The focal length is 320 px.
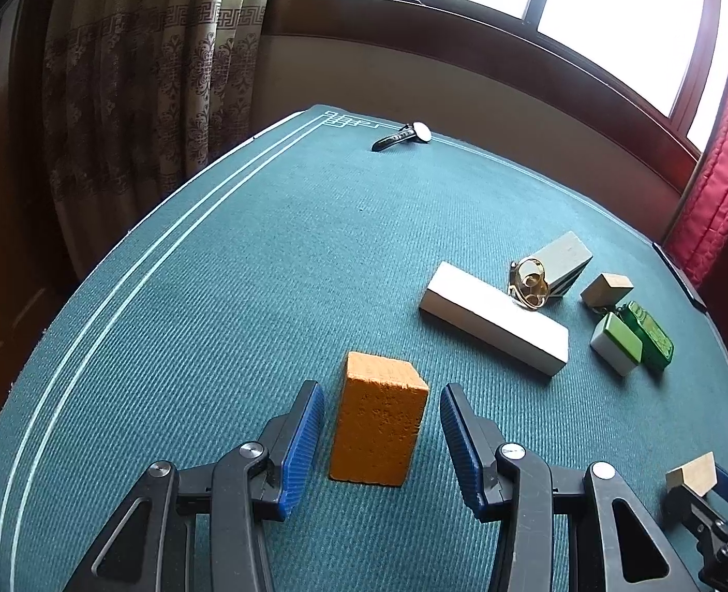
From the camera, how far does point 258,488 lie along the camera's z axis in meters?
0.066

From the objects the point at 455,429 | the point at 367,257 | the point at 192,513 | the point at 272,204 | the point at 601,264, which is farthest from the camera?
the point at 601,264

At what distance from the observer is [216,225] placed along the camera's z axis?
19.3cm

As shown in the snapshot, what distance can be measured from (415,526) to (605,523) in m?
0.074

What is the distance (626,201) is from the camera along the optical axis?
53.2 cm

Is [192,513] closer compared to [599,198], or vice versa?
[192,513]

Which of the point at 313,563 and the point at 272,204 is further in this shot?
the point at 272,204

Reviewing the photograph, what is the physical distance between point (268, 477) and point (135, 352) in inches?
3.93

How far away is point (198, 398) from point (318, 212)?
0.152 m

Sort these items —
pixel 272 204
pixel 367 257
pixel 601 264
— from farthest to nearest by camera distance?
pixel 601 264, pixel 272 204, pixel 367 257

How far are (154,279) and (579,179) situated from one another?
75.4 centimetres

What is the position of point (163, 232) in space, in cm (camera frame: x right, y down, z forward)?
(-13.3, -4.3, 17.9)

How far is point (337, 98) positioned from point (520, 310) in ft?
2.010

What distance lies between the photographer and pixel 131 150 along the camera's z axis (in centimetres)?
53.8

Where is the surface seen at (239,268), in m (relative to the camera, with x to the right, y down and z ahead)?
(-0.070, -0.016, 0.170)

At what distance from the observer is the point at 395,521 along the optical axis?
0.096m

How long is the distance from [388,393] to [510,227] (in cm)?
23.0

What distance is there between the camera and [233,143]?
0.642 metres

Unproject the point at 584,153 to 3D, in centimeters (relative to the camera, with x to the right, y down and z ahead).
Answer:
(46.7, -31.3, 51.3)

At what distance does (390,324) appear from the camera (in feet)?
0.533

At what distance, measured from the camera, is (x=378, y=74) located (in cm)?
53.2

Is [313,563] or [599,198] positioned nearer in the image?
[313,563]

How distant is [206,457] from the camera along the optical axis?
9.9 centimetres
